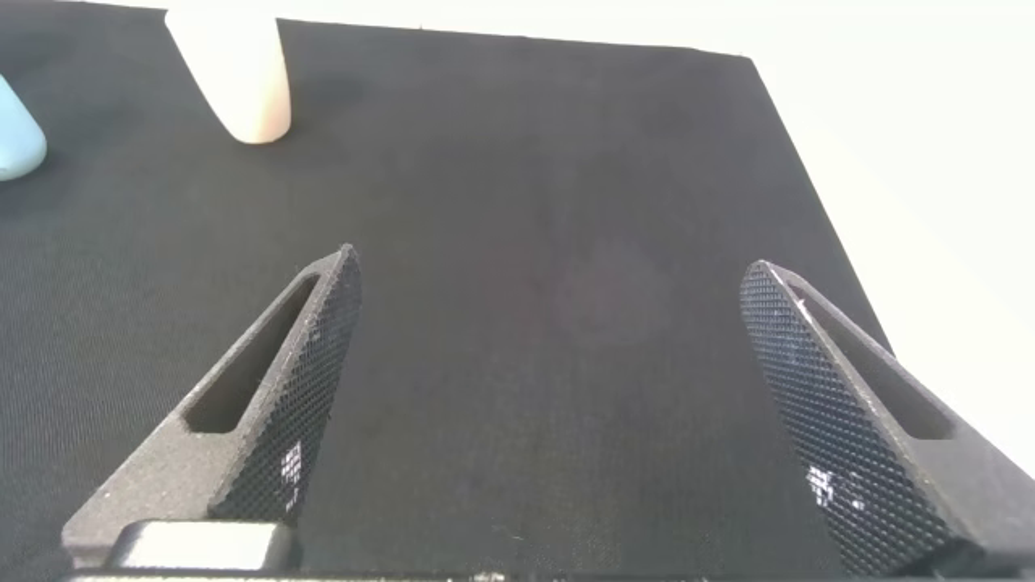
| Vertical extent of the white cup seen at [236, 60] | 0.105 metres |
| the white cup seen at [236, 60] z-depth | 0.406 metres |
